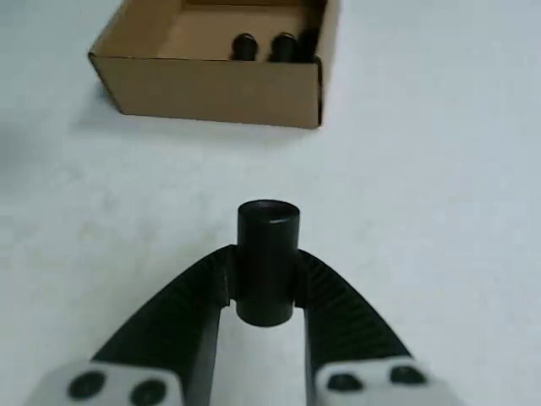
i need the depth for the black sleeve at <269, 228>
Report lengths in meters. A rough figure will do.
0.11
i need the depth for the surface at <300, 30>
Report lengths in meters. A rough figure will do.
0.33
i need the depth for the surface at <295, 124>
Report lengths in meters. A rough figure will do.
0.25
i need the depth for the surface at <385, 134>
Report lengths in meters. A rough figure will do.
0.25
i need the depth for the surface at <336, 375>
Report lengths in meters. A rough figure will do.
0.08
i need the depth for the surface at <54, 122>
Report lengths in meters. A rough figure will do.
0.29
